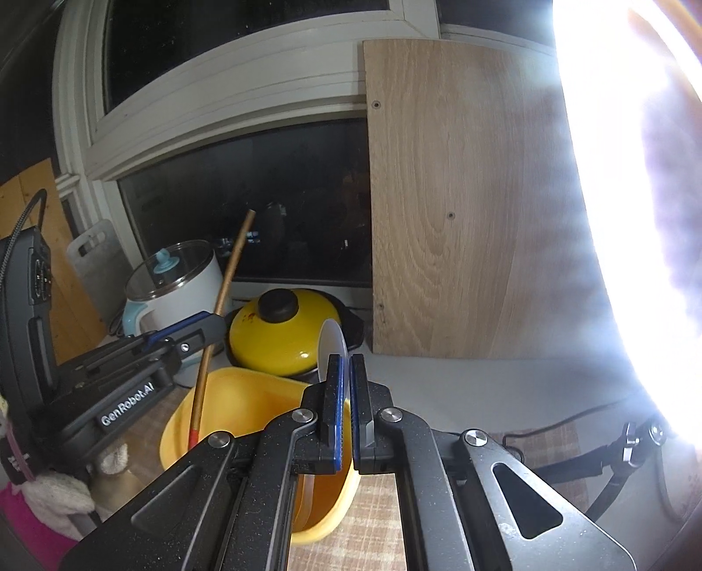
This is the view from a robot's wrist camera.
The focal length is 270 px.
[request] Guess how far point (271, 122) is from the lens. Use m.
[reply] about 0.31 m
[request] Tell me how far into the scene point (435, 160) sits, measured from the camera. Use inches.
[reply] about 10 in
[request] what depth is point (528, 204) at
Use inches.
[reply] about 9 in
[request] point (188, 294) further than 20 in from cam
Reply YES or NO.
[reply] NO
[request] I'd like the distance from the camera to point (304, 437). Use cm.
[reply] about 7 cm
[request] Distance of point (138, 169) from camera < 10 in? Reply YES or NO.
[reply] NO
